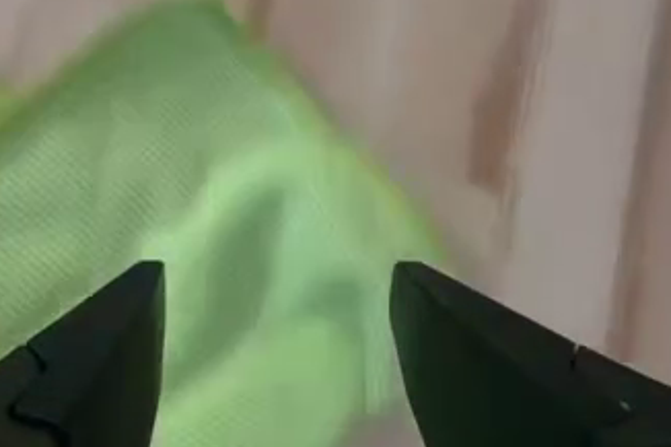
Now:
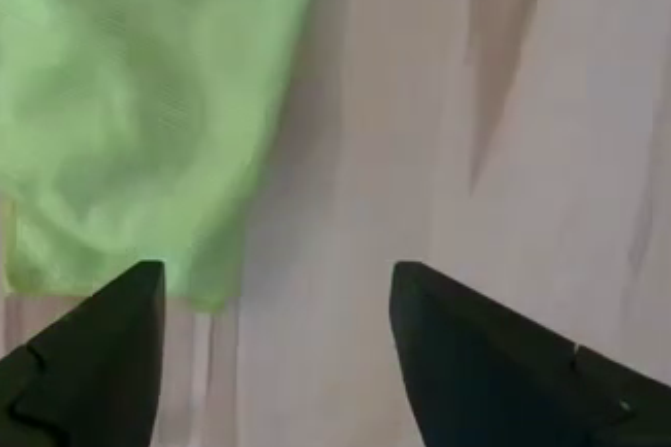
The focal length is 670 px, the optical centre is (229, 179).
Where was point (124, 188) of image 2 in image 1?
out of view
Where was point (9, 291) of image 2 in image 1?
out of view
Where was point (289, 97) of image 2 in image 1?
out of view
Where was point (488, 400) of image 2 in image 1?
on the gripper
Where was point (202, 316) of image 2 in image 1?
out of view
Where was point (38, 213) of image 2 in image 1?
out of view
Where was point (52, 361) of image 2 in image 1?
on the gripper
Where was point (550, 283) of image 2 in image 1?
out of view
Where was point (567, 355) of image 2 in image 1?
on the gripper
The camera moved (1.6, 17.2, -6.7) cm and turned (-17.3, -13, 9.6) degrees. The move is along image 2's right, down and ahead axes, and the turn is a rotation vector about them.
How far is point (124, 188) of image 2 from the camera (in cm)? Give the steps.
In image 1: out of view, so can't triangulate
Depth: about 27.8 cm
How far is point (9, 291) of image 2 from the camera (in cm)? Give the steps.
In image 1: out of view, so can't triangulate
Depth: about 28.6 cm
